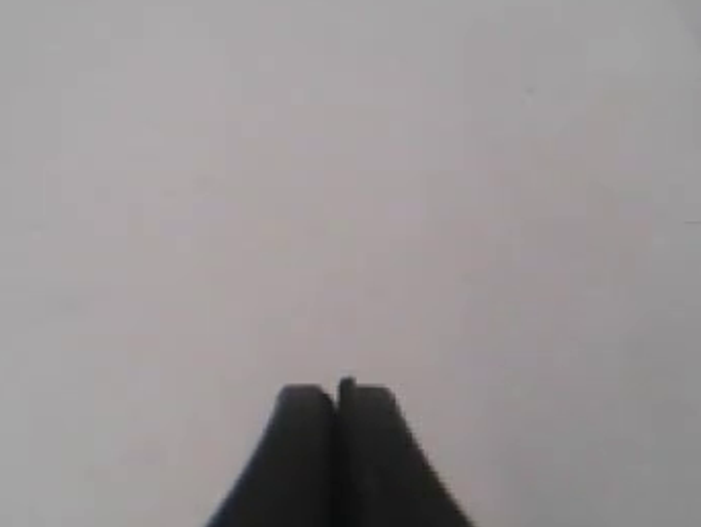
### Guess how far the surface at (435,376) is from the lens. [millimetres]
302 millimetres

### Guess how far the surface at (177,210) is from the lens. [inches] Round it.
14 inches

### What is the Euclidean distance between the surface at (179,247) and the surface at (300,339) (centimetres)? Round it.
6 centimetres

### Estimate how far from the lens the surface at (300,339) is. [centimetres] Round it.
31 centimetres

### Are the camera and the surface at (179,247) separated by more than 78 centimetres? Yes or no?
No

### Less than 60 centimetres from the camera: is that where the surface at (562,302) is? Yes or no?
Yes

